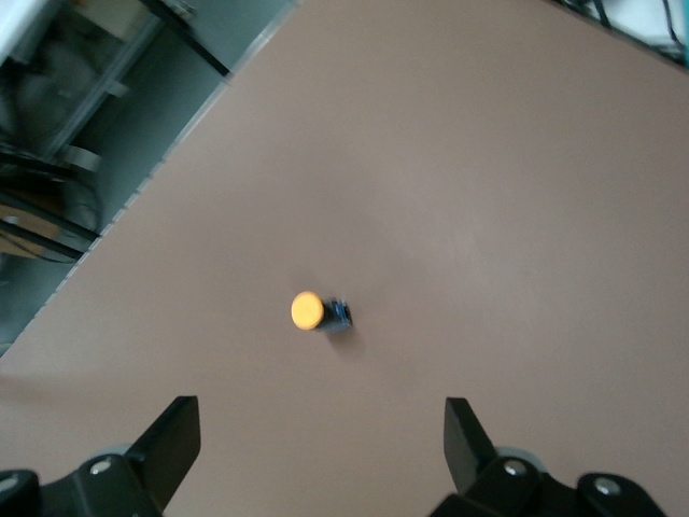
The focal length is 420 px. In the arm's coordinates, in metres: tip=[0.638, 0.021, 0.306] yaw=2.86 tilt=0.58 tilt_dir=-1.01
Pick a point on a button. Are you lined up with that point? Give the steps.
Button: at (320, 312)
Spot straight below the gripper: (470, 395)
Offset right in the picture ≈ -0.134 m
Offset up in the picture ≈ 0.087 m
Picture right, in the arm's axes = (cos(yaw), sin(yaw)) = (cos(2.86), sin(2.86)) = (-0.961, 0.278)
Picture up, in the arm's axes = (-sin(yaw), cos(yaw)) = (-0.278, -0.961)
Move = offset right × picture right + offset up × picture up = -0.134 × (-0.961, 0.278) + 0.087 × (-0.278, -0.961) = (0.105, -0.121) m
Target = tip + move = (0.638, 0.021) + (0.105, -0.121) = (0.743, -0.100) m
Length of the move = √(0.105² + (-0.121)²) = 0.160 m
Lined up (within 0.02 m)? 0.160 ≥ 0.02, so no
